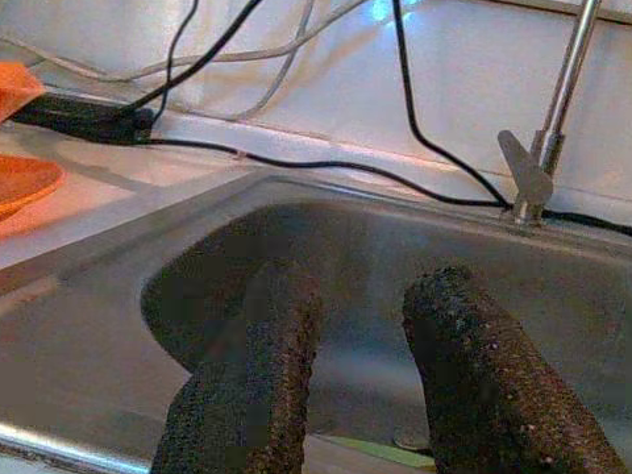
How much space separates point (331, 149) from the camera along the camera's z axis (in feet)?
1.826

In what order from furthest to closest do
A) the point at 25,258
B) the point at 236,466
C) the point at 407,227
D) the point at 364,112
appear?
the point at 364,112
the point at 407,227
the point at 25,258
the point at 236,466

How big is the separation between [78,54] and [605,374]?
62.5 centimetres

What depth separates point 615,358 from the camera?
455 millimetres

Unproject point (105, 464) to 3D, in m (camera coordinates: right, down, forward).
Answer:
(-0.047, 0.051, 0.118)

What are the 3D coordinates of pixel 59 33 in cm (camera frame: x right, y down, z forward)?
(-27.9, -22.2, 58.0)

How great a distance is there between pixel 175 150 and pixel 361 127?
19.3cm

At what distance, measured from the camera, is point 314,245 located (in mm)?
457

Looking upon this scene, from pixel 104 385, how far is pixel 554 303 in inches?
16.47

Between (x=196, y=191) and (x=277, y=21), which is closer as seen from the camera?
(x=196, y=191)

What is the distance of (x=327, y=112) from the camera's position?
552mm

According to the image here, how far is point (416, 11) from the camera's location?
50.6cm

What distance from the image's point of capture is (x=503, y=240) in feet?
1.518

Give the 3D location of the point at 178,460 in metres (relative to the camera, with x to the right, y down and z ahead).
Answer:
(-0.016, 0.026, 0.061)

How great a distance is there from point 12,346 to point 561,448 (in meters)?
0.151

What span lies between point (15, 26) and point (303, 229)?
417 mm

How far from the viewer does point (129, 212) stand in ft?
1.050

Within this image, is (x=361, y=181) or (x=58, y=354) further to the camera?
(x=361, y=181)

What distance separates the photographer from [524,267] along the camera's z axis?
46.2 cm

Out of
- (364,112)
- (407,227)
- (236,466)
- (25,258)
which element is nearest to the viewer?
(236,466)

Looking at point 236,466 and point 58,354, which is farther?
point 58,354

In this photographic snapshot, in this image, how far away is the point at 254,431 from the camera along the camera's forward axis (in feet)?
0.199

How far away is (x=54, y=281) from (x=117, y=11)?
1.487 feet
